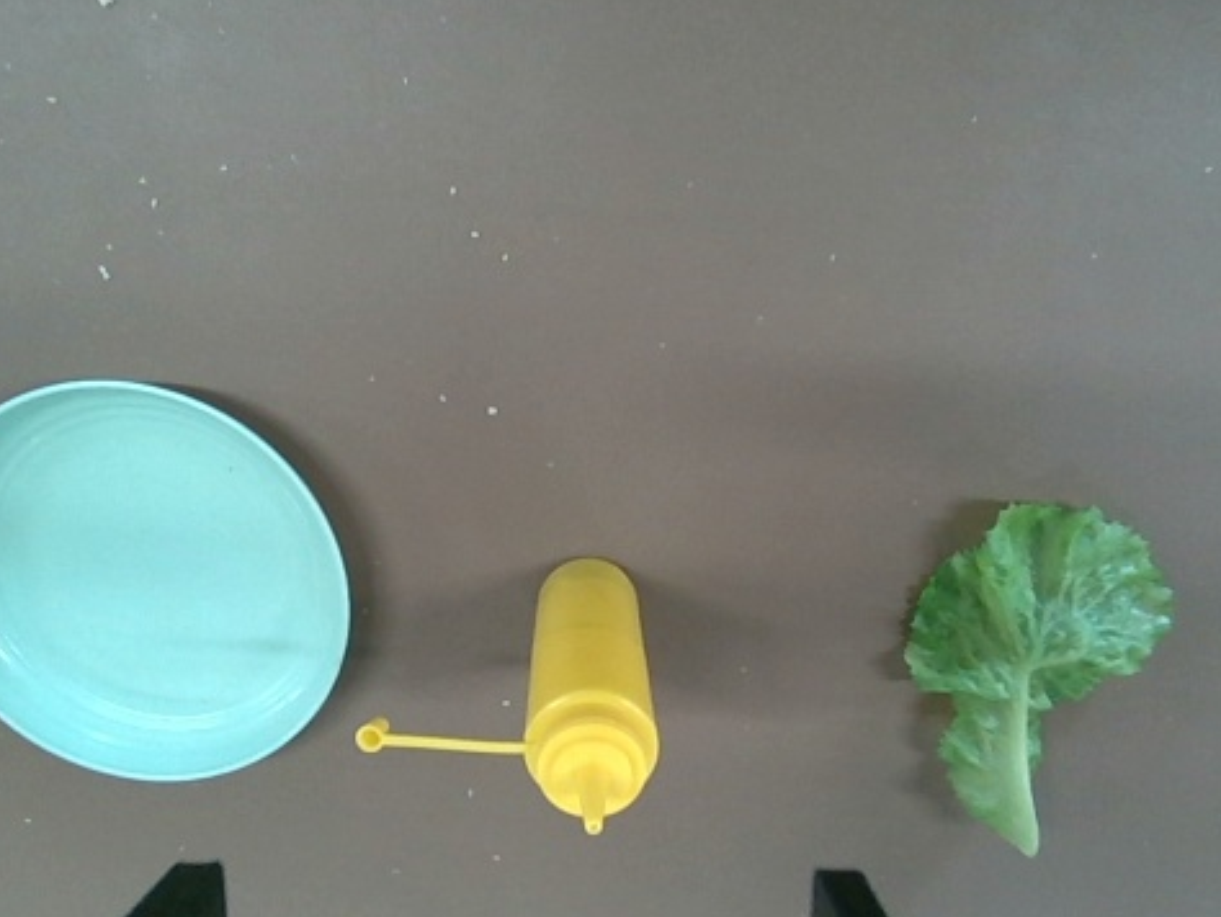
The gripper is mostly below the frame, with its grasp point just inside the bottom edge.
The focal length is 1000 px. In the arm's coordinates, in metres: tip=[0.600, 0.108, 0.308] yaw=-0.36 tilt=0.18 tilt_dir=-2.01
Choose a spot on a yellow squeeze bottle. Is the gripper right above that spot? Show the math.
Yellow squeeze bottle: at (591, 745)
Going straight down, the gripper lands at: (572, 462)
Error right in the image ≈ 0.008 m
Error up in the image ≈ -0.064 m
Image right, in the arm's axes = (cos(yaw), sin(yaw)) = (cos(-0.36), sin(-0.36)) = (0.936, -0.352)
Image up, in the arm's axes = (-sin(yaw), cos(yaw)) = (0.352, 0.936)
Move = error right × image right + error up × image up = 0.008 × (0.936, -0.352) + (-0.064) × (0.352, 0.936) = (-0.015, -0.063) m
Goal = tip + move = (0.600, 0.108) + (-0.015, -0.063) = (0.585, 0.045) m
Length of the move = √((-0.015)² + (-0.063)²) = 0.065 m
Lined up (within 0.02 m)? 0.065 ≥ 0.02, so no
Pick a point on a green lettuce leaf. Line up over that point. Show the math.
Green lettuce leaf: at (1054, 609)
Going straight down, the gripper lands at: (572, 462)
Error right in the image ≈ 0.222 m
Error up in the image ≈ -0.068 m
Image right, in the arm's axes = (cos(yaw), sin(yaw)) = (cos(-0.36), sin(-0.36)) = (0.936, -0.352)
Image up, in the arm's axes = (-sin(yaw), cos(yaw)) = (0.352, 0.936)
Move = error right × image right + error up × image up = 0.222 × (0.936, -0.352) + (-0.068) × (0.352, 0.936) = (0.184, -0.142) m
Goal = tip + move = (0.600, 0.108) + (0.184, -0.142) = (0.784, -0.034) m
Length of the move = √(0.184² + (-0.142)²) = 0.232 m
Lined up before the move (within 0.02 m)? 0.232 ≥ 0.02, so no
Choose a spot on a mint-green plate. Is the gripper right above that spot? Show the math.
Mint-green plate: at (132, 578)
Going straight down, the gripper lands at: (572, 462)
Error right in the image ≈ -0.212 m
Error up in the image ≈ -0.054 m
Image right, in the arm's axes = (cos(yaw), sin(yaw)) = (cos(-0.36), sin(-0.36)) = (0.936, -0.352)
Image up, in the arm's axes = (-sin(yaw), cos(yaw)) = (0.352, 0.936)
Move = error right × image right + error up × image up = -0.212 × (0.936, -0.352) + (-0.054) × (0.352, 0.936) = (-0.217, 0.024) m
Goal = tip + move = (0.600, 0.108) + (-0.217, 0.024) = (0.383, 0.132) m
Length of the move = √((-0.217)² + 0.024²) = 0.218 m
Lined up (within 0.02 m)? 0.218 ≥ 0.02, so no
